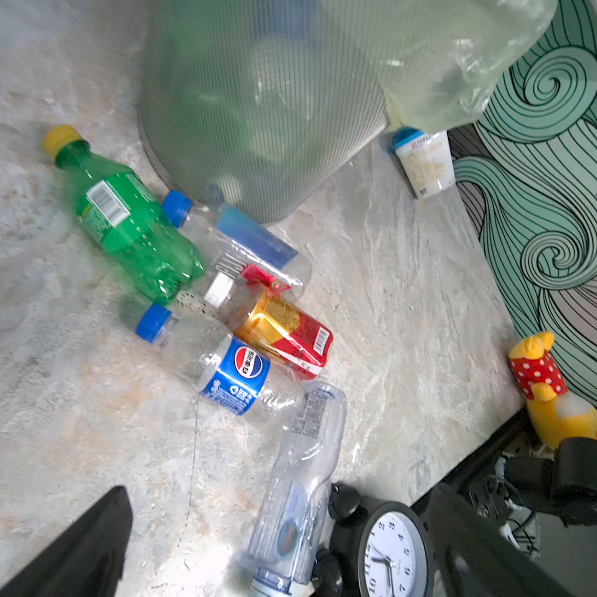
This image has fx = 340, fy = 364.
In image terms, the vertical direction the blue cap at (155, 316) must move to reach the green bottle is up.
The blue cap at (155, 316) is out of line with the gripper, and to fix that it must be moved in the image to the right.
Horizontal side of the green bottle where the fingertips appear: right
